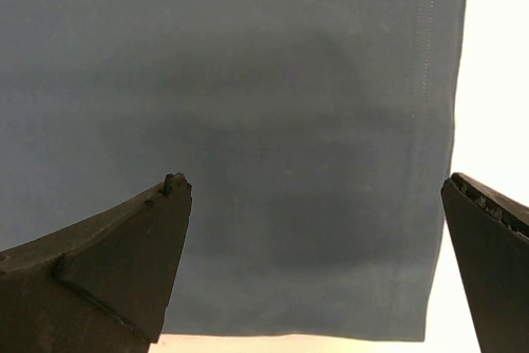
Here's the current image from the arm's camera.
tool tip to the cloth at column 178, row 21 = 127 millimeters
